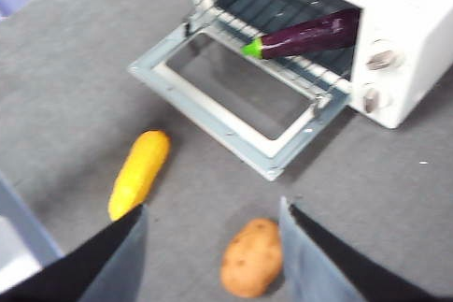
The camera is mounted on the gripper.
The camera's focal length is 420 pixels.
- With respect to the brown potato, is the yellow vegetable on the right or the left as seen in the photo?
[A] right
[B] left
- [B]
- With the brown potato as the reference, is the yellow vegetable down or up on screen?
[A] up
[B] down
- [A]
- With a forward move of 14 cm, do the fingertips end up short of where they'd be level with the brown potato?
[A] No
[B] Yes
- [B]
